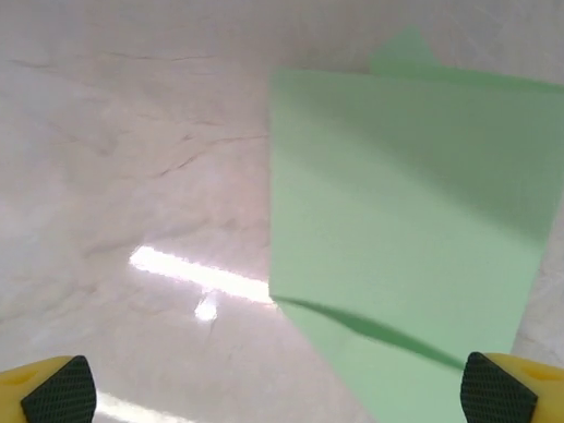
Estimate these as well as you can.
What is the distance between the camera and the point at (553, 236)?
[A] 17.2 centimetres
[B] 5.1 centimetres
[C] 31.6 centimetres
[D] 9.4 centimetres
A
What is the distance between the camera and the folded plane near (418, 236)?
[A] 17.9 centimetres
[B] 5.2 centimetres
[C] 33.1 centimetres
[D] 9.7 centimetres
A
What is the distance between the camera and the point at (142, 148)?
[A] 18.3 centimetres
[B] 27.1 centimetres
A
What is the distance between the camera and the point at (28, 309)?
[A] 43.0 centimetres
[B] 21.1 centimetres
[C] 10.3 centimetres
B
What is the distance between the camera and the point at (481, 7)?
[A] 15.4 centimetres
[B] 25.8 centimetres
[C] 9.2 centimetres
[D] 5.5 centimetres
A
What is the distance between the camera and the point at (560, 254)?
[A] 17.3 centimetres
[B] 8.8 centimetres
A
